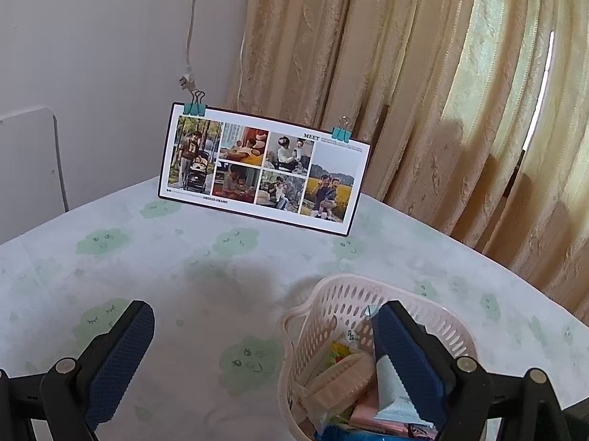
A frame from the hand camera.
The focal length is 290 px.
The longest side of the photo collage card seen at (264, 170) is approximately 29 centimetres.
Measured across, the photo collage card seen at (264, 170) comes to 14 centimetres.
